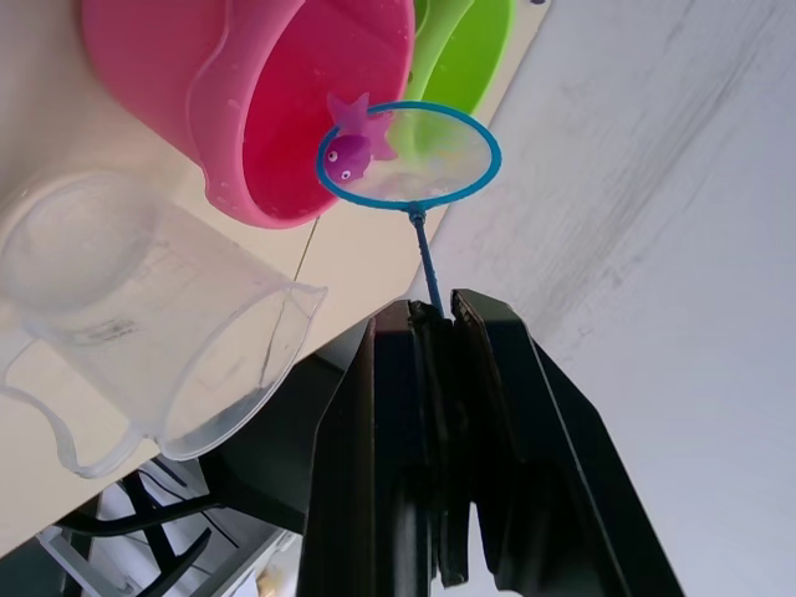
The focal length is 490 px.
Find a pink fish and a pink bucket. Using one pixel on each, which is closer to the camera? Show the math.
Pink fish: pixel (361, 142), depth ≈ 18.0 cm
Pink bucket: pixel (230, 80), depth ≈ 14.4 cm
Depths: 14.4 < 18.0
Closer to the camera: pink bucket
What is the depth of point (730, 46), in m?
0.582
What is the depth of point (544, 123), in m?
0.699
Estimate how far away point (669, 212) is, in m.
0.661
